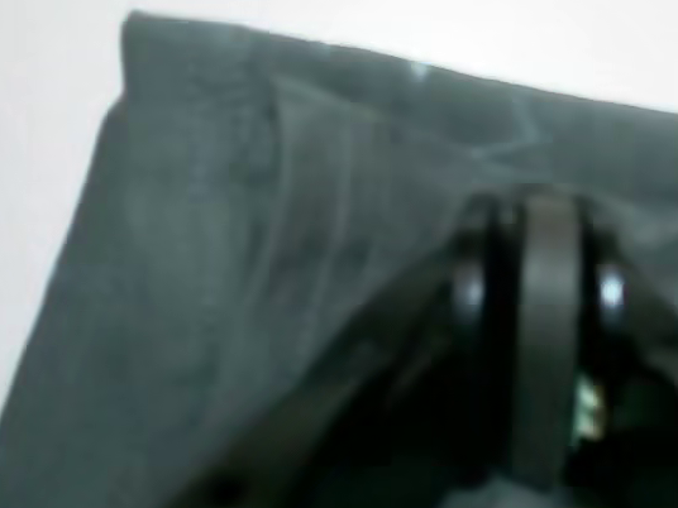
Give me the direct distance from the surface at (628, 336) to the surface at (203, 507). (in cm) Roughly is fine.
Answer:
Roughly 5 centimeters
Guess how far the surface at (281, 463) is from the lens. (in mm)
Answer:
Roughly 71 millimeters
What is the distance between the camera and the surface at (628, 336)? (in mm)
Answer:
Roughly 84 millimeters
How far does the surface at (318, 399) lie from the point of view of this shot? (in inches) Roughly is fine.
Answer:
Roughly 3 inches
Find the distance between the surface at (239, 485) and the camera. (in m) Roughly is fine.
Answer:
Roughly 0.07 meters
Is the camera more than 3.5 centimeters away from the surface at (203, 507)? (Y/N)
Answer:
Y
